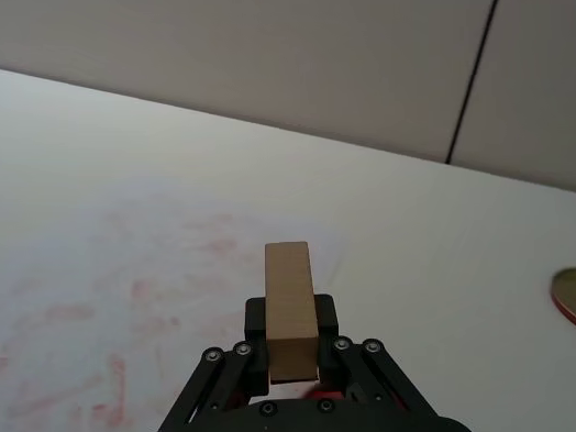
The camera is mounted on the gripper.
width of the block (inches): 0.7
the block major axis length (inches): 2.1
